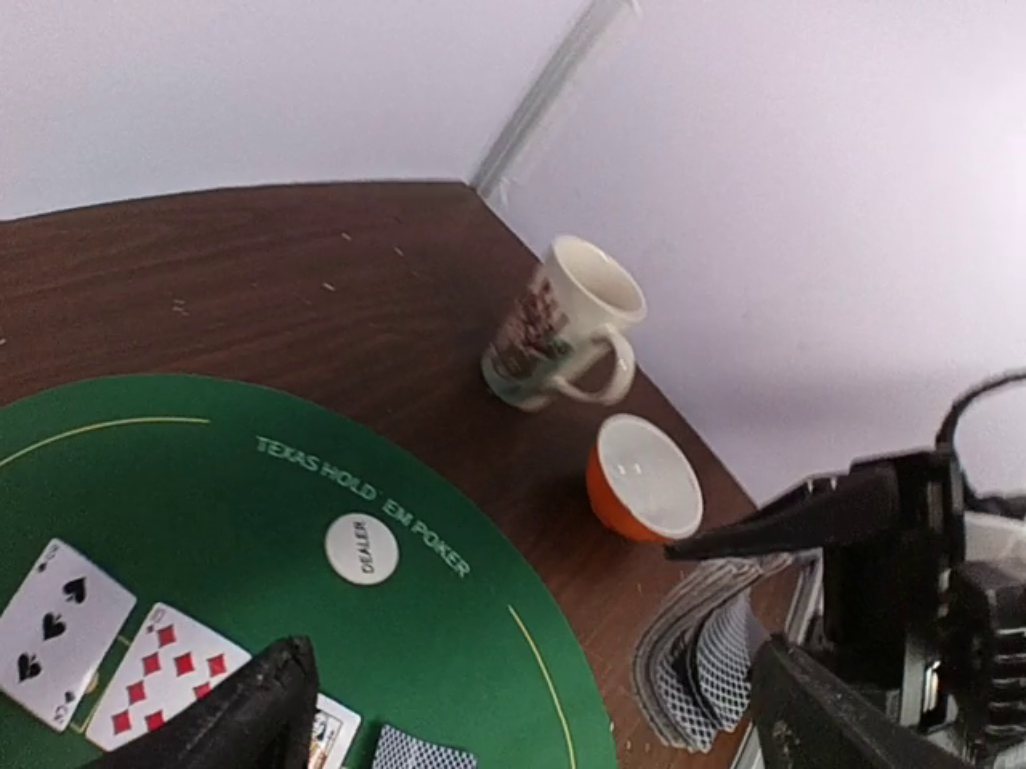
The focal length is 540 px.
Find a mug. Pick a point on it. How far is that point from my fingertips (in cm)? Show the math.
Where the fingertips would meet: at (533, 676), depth ≈ 9.3 cm
Mug: at (574, 311), depth ≈ 40.3 cm
Forward = object depth - fingertip depth = 40.3 - 9.3 = 31.0 cm
Right of the fingertips ≈ 3.4 cm
Down from the fingertips ≈ -12.0 cm
Distance = √(forward² + right² + down²) = √(31.0² + 3.4² + (-12.0)²) = 33.4 cm
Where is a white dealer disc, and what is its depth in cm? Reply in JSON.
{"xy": [361, 545], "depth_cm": 31.6}
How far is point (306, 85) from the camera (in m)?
0.429
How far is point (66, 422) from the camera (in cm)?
24.2
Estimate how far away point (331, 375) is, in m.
0.390
